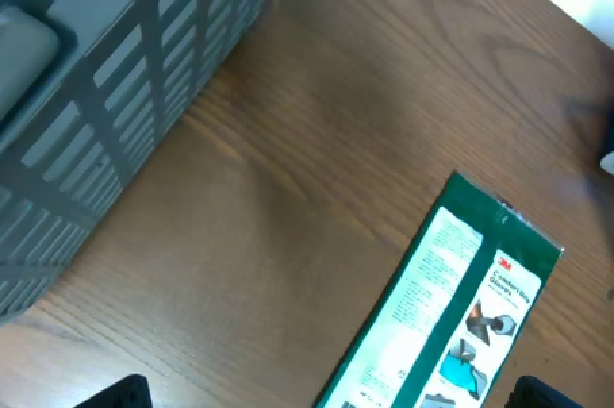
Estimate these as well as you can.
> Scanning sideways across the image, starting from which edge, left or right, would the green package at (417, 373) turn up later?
Left.
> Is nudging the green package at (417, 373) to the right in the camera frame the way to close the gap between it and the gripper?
No.
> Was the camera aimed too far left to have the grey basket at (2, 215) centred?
No.
